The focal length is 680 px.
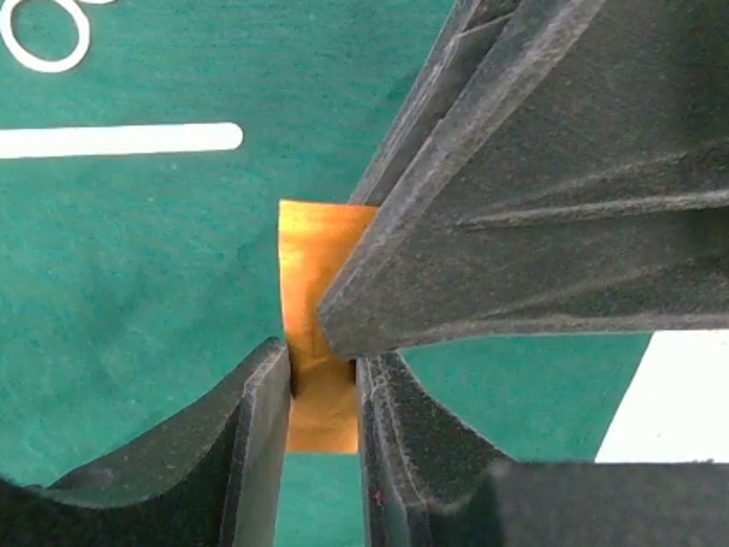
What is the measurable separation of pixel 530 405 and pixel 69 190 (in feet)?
0.62

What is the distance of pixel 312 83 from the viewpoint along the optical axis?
0.24 m

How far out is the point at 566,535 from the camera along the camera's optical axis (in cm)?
3.1

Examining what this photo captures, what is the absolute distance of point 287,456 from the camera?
0.25m

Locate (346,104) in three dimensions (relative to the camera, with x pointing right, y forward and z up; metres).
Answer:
(-0.007, 0.240, 0.060)

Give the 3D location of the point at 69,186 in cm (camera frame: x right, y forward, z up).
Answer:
(-10.2, 23.0, 3.0)

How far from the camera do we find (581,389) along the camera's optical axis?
26.9cm

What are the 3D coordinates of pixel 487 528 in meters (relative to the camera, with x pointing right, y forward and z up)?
(0.007, 0.037, -0.014)

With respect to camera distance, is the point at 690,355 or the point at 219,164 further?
the point at 690,355

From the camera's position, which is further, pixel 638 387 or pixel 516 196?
pixel 638 387

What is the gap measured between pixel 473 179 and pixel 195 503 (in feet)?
0.21

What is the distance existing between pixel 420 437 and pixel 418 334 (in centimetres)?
3.6

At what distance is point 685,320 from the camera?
0.11 metres

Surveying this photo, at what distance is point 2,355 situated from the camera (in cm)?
23.4

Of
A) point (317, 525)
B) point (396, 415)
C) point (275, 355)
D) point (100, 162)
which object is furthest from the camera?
point (317, 525)

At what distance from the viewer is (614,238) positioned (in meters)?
0.11

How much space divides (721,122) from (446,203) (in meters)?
0.04

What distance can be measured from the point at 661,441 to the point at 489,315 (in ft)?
0.66

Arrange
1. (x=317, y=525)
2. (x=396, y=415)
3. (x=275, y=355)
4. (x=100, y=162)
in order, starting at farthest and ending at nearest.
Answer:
(x=317, y=525) → (x=100, y=162) → (x=275, y=355) → (x=396, y=415)

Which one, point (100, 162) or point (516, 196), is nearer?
point (516, 196)

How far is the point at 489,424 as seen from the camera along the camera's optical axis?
26.4cm

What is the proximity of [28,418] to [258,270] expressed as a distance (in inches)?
3.83

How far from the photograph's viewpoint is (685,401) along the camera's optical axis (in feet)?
0.92
